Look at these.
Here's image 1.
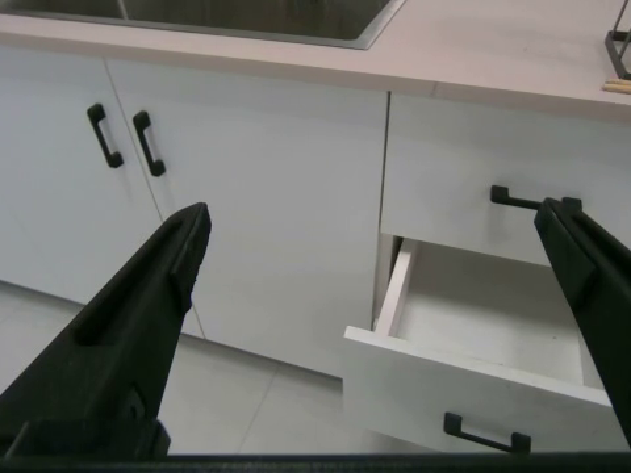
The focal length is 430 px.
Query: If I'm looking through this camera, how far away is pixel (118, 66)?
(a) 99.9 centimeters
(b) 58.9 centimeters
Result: b
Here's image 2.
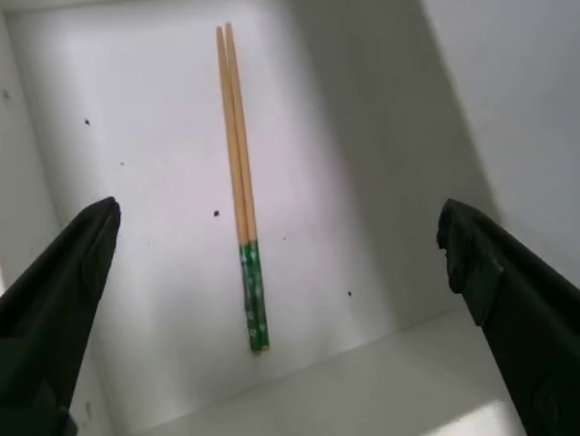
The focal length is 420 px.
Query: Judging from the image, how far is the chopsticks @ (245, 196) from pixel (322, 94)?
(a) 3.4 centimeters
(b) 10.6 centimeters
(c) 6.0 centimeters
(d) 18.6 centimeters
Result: b
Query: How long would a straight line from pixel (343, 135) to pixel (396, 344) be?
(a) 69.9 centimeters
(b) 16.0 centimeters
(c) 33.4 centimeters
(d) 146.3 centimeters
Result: b
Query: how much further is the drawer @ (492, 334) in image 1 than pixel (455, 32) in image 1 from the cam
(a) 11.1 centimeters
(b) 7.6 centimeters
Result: a
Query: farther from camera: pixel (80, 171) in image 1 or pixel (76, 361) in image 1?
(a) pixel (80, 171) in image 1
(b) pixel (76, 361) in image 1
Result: a
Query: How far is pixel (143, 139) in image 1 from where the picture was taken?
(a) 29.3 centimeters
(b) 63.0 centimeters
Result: b
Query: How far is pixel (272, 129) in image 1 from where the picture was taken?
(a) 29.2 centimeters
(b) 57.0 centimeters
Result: b
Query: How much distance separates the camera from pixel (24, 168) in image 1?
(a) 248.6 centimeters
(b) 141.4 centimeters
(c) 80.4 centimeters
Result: c
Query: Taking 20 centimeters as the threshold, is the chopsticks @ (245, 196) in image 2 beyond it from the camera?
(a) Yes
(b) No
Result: a
